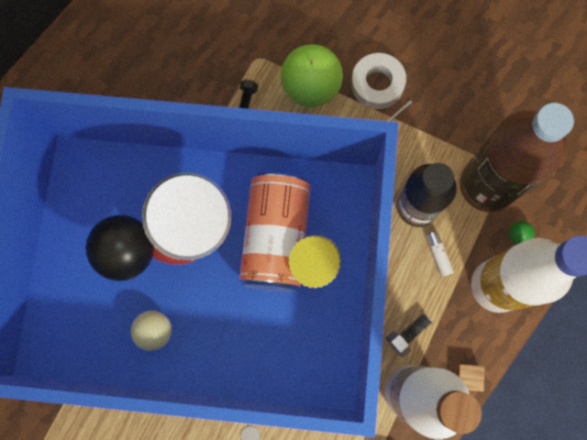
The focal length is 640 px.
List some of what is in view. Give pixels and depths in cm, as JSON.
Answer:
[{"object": "battery", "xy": [439, 254], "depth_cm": 71.5}, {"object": "bottle", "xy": [432, 401], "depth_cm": 51.0}, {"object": "ball", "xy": [521, 232], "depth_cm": 70.5}]

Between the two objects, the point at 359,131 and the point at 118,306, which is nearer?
the point at 359,131

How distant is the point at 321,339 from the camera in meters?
0.711

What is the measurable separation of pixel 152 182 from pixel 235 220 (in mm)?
107

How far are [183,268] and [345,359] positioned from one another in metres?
0.208

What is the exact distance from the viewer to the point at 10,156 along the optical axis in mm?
660

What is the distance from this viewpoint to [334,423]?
0.580m

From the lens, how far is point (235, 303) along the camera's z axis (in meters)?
0.721

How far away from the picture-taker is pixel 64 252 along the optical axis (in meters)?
0.739

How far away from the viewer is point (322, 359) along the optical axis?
70.6 cm

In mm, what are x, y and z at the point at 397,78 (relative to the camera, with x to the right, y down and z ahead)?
(122, -166, 753)

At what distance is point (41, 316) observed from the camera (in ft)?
2.378

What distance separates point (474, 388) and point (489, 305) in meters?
0.089

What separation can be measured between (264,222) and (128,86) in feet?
0.852

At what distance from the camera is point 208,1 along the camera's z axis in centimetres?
80.2

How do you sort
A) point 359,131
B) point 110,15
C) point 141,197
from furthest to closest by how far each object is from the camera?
point 110,15 > point 141,197 > point 359,131

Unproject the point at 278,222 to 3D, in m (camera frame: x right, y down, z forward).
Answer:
(-0.016, 0.002, 0.672)
